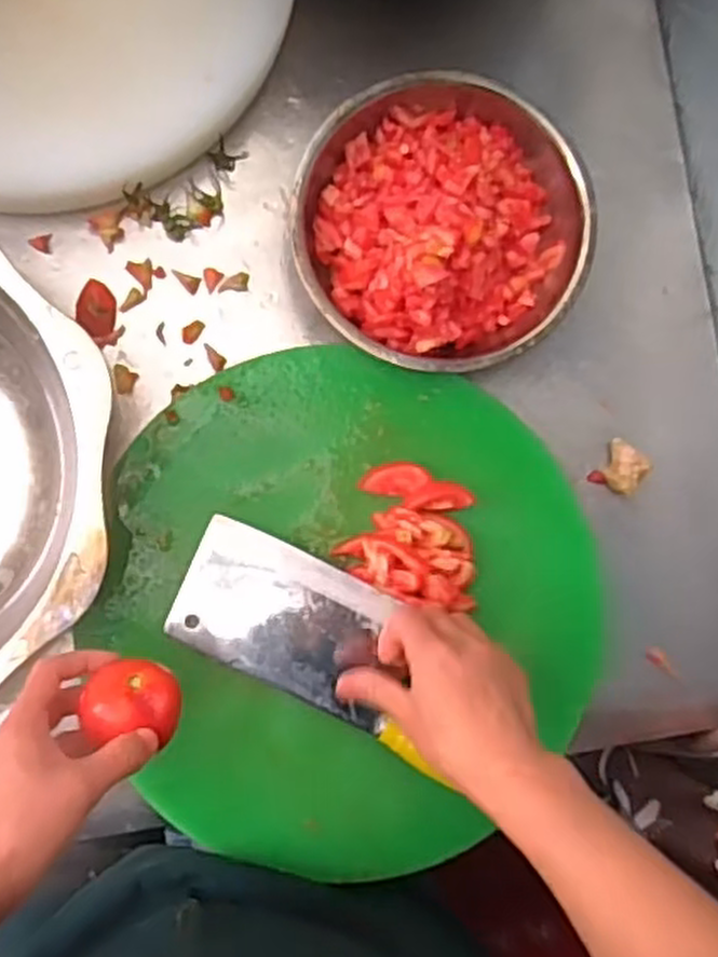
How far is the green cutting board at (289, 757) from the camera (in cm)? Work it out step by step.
Edge pixels: (341, 345), (341, 882)
Real span: about 39.8 cm
Span in the image = 882 - 345 = 537 px
Focal length: about 860 px
Depth = focal length * real span / span in the image = 860 * 39.8 / 537 = 63.7 cm
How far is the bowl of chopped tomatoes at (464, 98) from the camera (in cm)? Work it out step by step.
Edge pixels: (288, 223), (594, 223)
Real span: about 24.2 cm
Span in the image = 594 - 288 = 306 px
Depth = focal length * real span / span in the image = 860 * 24.2 / 306 = 68.0 cm
